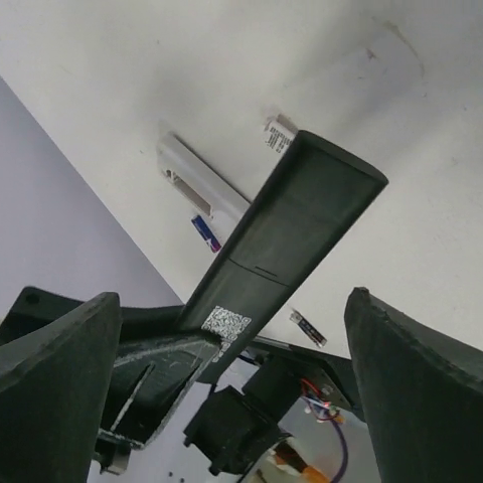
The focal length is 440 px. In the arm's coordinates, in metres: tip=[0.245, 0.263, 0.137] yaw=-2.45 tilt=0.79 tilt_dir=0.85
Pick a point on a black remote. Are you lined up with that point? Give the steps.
Black remote: at (283, 231)
Going straight down, the gripper lands at: (322, 215)
Error right in the picture ≈ -0.010 m
Error up in the picture ≈ -0.009 m
Picture right, in the arm's axes = (cos(yaw), sin(yaw)) = (cos(-2.45), sin(-2.45)) = (-0.770, -0.638)
Picture up, in the arm's axes = (-sin(yaw), cos(yaw)) = (0.638, -0.770)
Move = error right × picture right + error up × picture up = -0.010 × (-0.770, -0.638) + (-0.009) × (0.638, -0.770) = (0.002, 0.013) m
New position = tip + move = (0.245, 0.263) + (0.002, 0.013) = (0.247, 0.276) m
Length of the move = √(0.002² + 0.013²) = 0.013 m
Lined up (within 0.02 m)? 0.013 < 0.02, so yes
